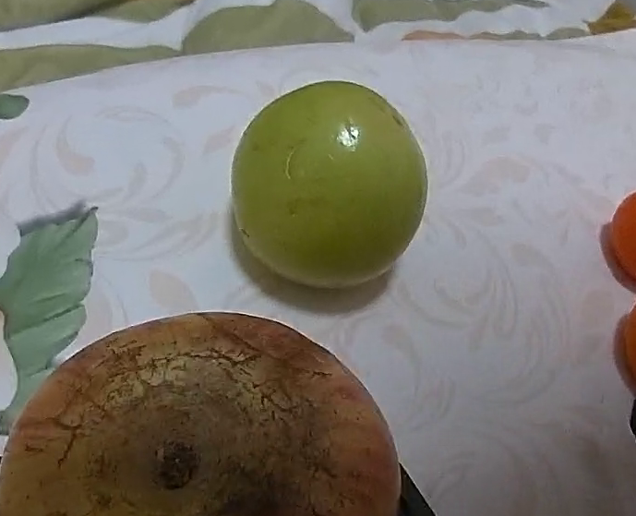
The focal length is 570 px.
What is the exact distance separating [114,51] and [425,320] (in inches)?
16.13

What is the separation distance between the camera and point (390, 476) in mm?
87

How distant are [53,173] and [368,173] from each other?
3.92 inches

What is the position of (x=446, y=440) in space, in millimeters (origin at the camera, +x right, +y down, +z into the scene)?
(37, 49, 149)

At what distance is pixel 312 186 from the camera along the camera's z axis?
13.1 cm

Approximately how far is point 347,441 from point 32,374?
0.091 meters

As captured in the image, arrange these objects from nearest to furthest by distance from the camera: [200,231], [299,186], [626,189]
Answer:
[299,186]
[200,231]
[626,189]

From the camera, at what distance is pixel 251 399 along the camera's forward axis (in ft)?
0.266

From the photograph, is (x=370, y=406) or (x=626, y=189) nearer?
(x=370, y=406)

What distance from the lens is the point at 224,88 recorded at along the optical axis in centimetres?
20.2

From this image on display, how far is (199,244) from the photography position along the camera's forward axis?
0.163 metres

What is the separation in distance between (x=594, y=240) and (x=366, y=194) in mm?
126

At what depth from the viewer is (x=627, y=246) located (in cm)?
19.4

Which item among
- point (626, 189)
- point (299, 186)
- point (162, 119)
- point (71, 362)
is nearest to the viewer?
point (71, 362)

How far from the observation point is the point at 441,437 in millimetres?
150

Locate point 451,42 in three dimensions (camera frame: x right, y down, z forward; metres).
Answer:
(0.069, -0.105, 0.261)

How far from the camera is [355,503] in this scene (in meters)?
0.077

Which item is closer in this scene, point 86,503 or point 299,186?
point 86,503

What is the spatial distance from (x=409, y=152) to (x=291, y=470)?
0.306ft

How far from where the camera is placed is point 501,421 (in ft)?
0.515

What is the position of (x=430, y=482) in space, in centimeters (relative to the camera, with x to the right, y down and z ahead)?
(3.2, 5.8, 14.2)

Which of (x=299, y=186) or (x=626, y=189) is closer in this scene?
(x=299, y=186)

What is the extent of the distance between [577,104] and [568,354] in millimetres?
147
